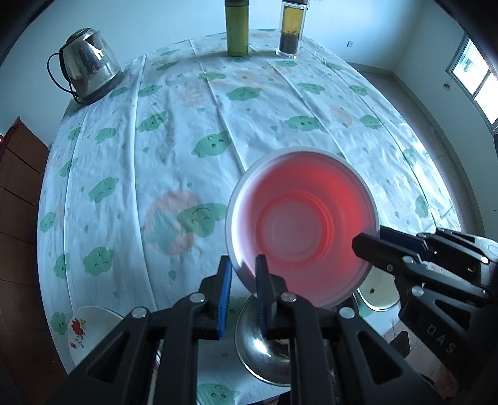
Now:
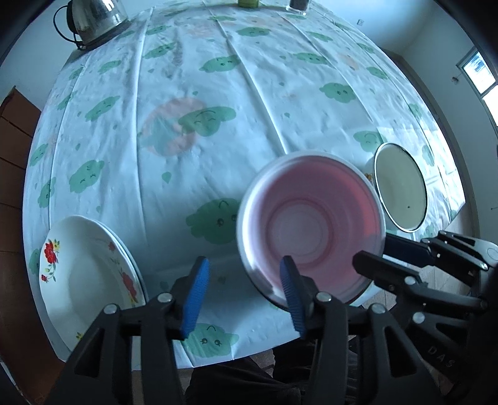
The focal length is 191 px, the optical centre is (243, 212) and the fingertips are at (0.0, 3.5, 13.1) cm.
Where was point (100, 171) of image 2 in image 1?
[111, 259]
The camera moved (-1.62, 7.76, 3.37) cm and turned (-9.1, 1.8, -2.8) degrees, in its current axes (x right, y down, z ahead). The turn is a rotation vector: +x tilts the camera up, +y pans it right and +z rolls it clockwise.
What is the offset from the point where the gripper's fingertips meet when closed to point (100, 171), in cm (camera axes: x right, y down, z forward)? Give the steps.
Match in image 1: (111, 259)
Lens distortion: too large to triangulate
Estimated depth ≈ 19.1 cm
Right of the camera ≈ -18.6 cm
Down from the camera ≈ -5.4 cm
From the fingertips = (right, down, depth) − fingertips = (-18.6, -5.4, 19.1) − (0.0, 3.5, 13.1) = (-18.6, -8.9, 6.0) cm
Between the fingers? no
